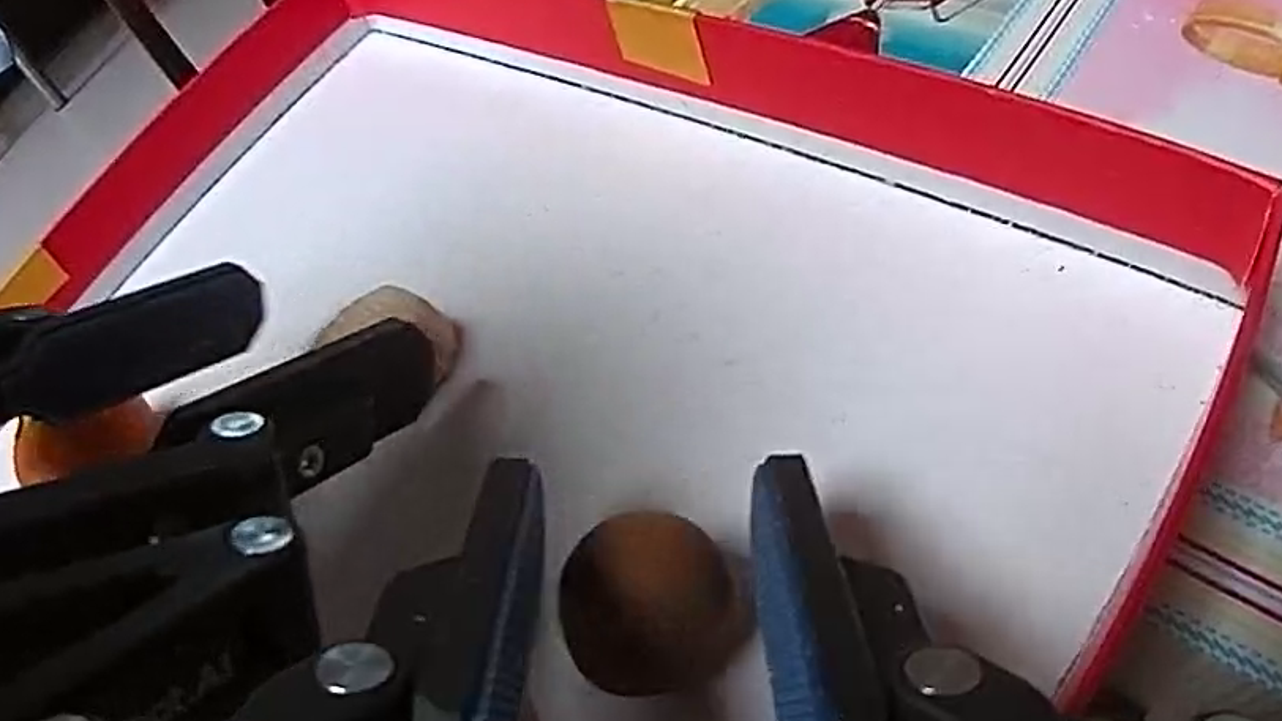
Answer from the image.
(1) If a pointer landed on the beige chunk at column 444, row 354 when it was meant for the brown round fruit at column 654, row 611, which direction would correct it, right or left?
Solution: right
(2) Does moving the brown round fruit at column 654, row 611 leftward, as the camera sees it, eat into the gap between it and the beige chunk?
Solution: yes
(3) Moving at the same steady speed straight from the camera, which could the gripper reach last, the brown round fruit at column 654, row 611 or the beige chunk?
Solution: the beige chunk
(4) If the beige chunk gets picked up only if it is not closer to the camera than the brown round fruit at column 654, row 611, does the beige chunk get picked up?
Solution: yes
